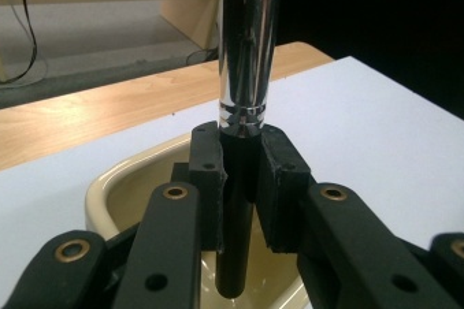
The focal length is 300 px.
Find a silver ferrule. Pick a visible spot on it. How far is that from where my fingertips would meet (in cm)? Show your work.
Where the fingertips would meet: at (231, 150), depth: about 11.2 cm
Silver ferrule: at (248, 3), depth: about 7.4 cm
Forward = object depth - fingertip depth = 7.4 - 11.2 = -3.8 cm
Right of the fingertips: about 0.1 cm
Down from the fingertips: about -3.7 cm
Distance = sqrt(forward^2 + right^2 + down^2) = sqrt((-3.8)^2 + 0.1^2 + (-3.7)^2) = 5.3 cm
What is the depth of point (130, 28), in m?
2.034
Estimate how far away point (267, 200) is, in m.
0.085
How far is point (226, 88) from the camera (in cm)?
8.8
